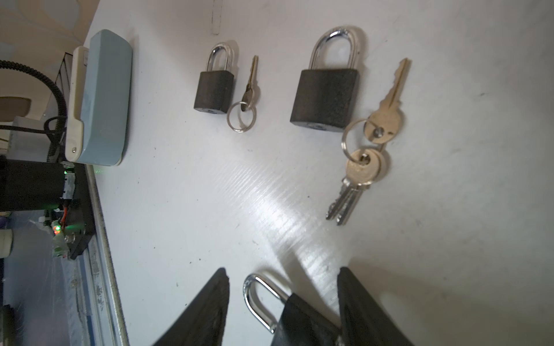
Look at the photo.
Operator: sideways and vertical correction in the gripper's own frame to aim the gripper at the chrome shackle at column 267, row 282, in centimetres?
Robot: left by 0.9cm, down by 2.4cm
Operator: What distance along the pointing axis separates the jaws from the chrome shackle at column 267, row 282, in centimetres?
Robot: ~1.5cm
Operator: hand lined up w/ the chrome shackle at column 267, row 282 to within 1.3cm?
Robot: no
